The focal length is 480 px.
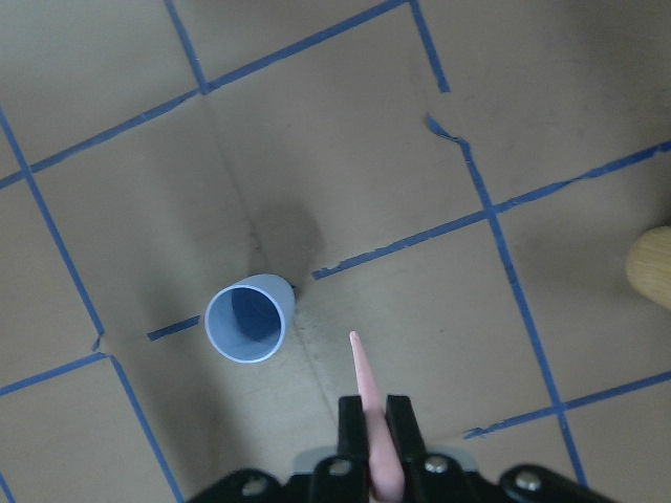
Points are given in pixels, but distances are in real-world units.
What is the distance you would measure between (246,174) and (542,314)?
366 mm

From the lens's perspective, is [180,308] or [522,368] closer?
[522,368]

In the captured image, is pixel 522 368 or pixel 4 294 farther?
pixel 4 294

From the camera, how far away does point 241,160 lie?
548mm

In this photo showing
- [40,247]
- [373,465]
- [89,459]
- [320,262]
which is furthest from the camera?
[89,459]

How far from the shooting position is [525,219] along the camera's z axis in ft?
1.714

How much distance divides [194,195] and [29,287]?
0.825 ft

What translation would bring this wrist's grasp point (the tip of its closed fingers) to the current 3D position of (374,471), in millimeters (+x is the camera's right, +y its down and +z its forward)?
(-3, -5, -39)

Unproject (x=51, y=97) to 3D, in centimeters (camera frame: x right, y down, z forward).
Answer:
(-33.7, -17.5, 56.1)

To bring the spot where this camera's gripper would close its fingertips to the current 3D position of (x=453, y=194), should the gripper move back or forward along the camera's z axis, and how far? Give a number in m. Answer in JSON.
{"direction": "forward", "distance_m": 0.367}

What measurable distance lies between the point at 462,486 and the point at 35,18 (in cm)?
66.0

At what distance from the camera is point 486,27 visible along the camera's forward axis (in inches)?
19.49

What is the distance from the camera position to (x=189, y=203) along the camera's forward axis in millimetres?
564

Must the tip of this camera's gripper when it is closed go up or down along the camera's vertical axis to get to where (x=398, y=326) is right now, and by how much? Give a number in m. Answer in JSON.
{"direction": "down", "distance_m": 0.030}

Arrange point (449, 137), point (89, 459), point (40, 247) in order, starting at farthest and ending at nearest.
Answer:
point (89, 459) → point (40, 247) → point (449, 137)

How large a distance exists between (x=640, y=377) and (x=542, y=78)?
0.345 metres

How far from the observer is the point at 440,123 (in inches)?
20.31

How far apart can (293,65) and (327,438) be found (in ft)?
1.438

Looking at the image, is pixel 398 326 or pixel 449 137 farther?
pixel 398 326

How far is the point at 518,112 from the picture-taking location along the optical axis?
0.505 meters

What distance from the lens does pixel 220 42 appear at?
0.528 m

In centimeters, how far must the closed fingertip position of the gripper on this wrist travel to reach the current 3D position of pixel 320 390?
44.1

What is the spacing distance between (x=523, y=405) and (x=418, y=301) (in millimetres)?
171

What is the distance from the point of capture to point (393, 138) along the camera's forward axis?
52.4cm

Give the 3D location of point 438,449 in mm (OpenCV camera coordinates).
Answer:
(116, 240, 578)

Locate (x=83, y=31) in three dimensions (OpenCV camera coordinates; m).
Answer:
(-0.292, -0.244, 0.544)

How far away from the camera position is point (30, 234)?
1.948 feet
